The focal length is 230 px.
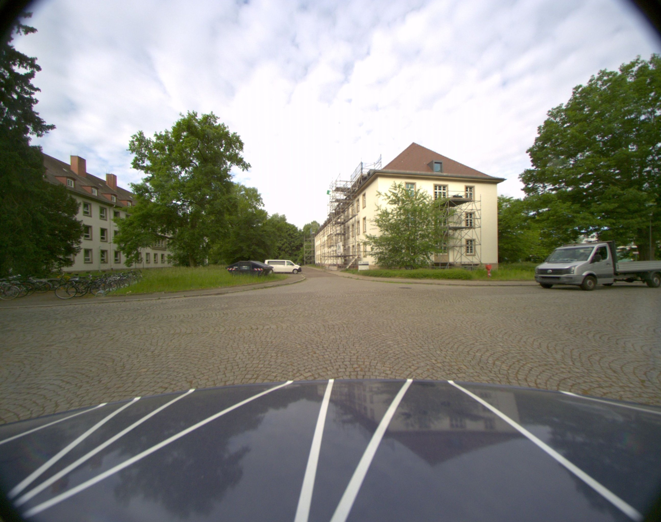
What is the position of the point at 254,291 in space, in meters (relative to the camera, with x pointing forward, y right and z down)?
(14.43, -4.82, 1.72)

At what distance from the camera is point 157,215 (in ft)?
96.9

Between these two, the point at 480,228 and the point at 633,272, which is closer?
the point at 633,272

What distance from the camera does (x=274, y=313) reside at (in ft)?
24.5

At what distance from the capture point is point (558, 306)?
8478 millimetres

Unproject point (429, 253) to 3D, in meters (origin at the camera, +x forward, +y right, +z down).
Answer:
(23.72, 9.98, -1.05)

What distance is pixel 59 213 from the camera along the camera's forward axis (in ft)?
65.2

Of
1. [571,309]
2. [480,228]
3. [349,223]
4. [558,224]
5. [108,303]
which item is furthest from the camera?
[349,223]

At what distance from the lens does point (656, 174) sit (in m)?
18.8

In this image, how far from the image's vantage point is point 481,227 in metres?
26.5

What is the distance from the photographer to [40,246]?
16648 millimetres

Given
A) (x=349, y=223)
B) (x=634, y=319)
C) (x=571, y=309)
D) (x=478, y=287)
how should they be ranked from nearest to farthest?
(x=634, y=319)
(x=571, y=309)
(x=478, y=287)
(x=349, y=223)

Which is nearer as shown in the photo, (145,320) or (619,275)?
(145,320)

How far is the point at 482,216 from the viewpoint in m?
30.3

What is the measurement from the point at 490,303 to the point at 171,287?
16307 millimetres

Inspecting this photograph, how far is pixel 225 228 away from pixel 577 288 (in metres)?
36.0

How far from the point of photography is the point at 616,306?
8387mm

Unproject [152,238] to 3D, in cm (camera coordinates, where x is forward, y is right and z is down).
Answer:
(2814, -2168, -304)

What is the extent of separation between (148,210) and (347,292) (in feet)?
105

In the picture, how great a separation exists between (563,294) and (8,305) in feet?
83.5

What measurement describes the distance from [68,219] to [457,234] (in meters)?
39.1

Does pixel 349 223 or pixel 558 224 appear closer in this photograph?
pixel 558 224

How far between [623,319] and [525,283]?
10.7m
